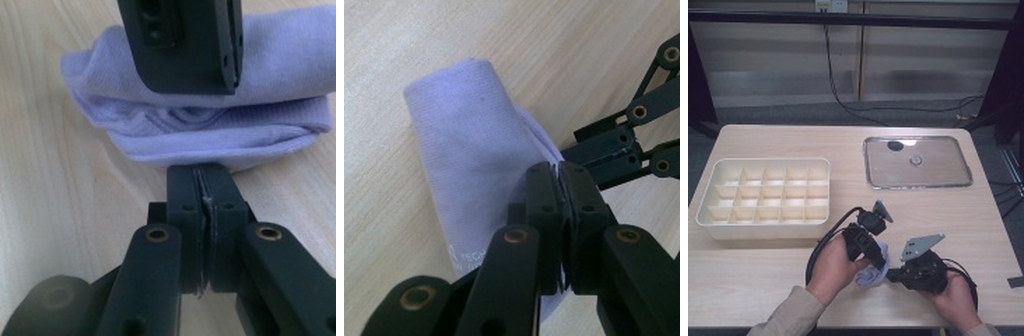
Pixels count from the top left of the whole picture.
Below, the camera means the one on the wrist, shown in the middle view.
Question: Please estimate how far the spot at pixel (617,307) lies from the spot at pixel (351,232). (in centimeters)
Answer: 10.4 centimeters

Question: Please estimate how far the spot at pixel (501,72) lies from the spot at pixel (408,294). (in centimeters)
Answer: 10.9 centimeters

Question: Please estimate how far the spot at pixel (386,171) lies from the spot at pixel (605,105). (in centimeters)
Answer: 11.3 centimeters

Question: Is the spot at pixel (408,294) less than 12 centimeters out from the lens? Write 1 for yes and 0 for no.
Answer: 1

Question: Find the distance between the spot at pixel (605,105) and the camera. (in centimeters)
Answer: 16.1 centimeters

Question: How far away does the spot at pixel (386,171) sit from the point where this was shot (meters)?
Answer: 0.127 meters

